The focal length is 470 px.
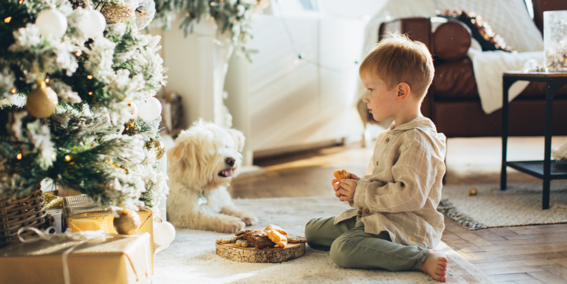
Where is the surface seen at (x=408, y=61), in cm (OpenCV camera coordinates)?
(38, -24, 142)

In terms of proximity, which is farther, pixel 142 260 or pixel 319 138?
pixel 319 138

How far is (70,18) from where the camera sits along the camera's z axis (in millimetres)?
1096

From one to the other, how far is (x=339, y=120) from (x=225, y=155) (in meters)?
2.25

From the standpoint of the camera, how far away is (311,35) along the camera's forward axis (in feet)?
12.1

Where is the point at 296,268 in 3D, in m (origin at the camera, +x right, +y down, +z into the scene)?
(0.04, 0.38, 1.42)

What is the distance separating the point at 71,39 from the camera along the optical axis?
1.11 meters

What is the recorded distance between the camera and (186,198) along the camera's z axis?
193 cm

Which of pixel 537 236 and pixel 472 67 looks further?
pixel 472 67

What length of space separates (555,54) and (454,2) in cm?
176

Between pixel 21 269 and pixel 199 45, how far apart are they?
2045 mm

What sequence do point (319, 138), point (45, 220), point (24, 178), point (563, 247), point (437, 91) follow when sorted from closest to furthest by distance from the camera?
point (24, 178)
point (45, 220)
point (563, 247)
point (437, 91)
point (319, 138)

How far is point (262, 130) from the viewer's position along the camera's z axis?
346 centimetres

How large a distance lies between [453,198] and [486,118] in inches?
23.9

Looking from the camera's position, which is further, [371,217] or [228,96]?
[228,96]

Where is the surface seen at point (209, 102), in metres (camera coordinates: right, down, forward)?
(-0.47, -0.25, 2.99)

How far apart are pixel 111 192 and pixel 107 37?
41 centimetres

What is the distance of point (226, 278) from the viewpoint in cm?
134

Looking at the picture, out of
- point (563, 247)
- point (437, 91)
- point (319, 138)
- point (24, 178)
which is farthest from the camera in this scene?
point (319, 138)

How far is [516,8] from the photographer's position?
336 cm

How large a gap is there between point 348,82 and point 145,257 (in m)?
3.11

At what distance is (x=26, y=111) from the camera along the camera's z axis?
3.56 ft

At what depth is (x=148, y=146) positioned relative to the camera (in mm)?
1507
